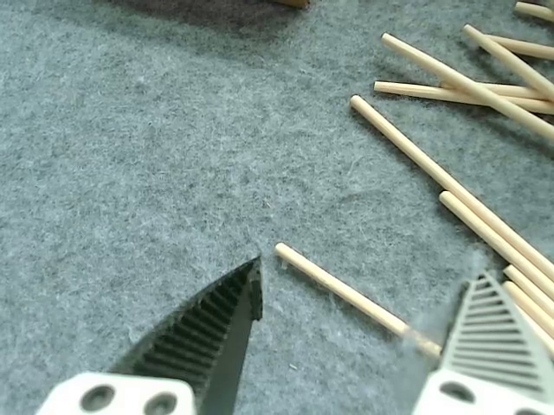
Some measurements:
1. Give the depth of pixel (x=325, y=63) relative to the camera.
approx. 204 mm
2. Looking at this photo, what's the depth of pixel (x=488, y=246)?
approx. 167 mm
3. Compute the depth of pixel (x=28, y=130) in camera coordinates.
approx. 215 mm
4. distance pixel (x=488, y=246) and pixel (x=469, y=127)
approx. 57 mm
5. Would you say pixel (x=95, y=304) or pixel (x=392, y=378) is farther from the camera?
pixel (x=95, y=304)
6. Along the viewing direction, how far away is pixel (x=522, y=97)?
approx. 179 mm
7. Report the depth value at pixel (x=469, y=127).
approx. 184 mm
